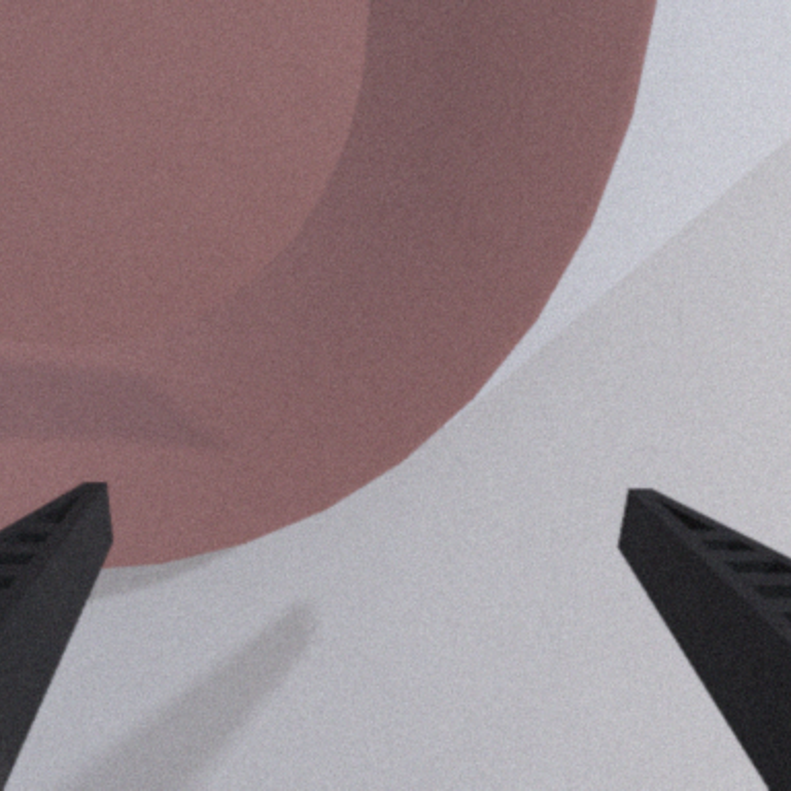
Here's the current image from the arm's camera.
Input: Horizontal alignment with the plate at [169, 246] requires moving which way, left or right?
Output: The answer is left.
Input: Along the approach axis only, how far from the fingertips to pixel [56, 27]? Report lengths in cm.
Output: 5.3 cm ahead.
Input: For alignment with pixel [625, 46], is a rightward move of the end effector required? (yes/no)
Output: Yes
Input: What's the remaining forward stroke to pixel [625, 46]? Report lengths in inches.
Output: About 1.3 in along the axis.
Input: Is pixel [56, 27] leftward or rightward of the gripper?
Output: Left, I think.
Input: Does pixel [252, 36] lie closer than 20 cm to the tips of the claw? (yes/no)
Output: Yes
